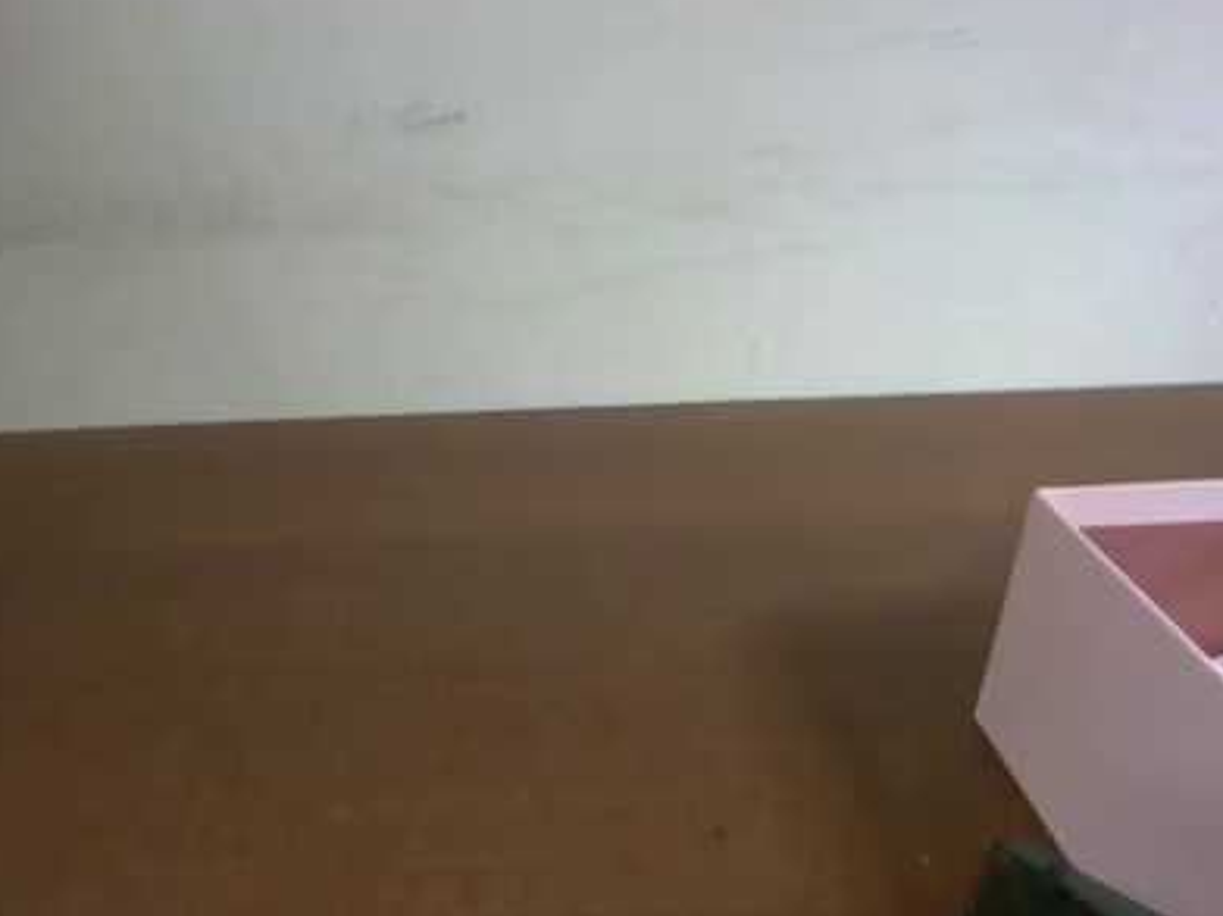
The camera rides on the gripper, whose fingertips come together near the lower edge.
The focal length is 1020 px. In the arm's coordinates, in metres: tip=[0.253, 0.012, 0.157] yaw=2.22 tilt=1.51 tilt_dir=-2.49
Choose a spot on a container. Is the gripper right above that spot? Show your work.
Container: pixel (1171, 736)
Where the gripper would land: below the image
Error right in the image ≈ 0.171 m
Error up in the image ≈ 0.133 m
Image right, in the arm's axes = (cos(yaw), sin(yaw)) = (cos(2.22), sin(2.22)) = (-0.605, 0.797)
Image up, in the arm's axes = (-sin(yaw), cos(yaw)) = (-0.797, -0.605)
Move = error right × image right + error up × image up = 0.171 × (-0.605, 0.797) + 0.133 × (-0.797, -0.605) = (-0.209, 0.056) m
New position = tip + move = (0.253, 0.012) + (-0.209, 0.056) = (0.044, 0.068) m
Length of the move = √((-0.209)² + 0.056²) = 0.216 m
Lined up (within 0.02 m)? 0.216 ≥ 0.02, so no
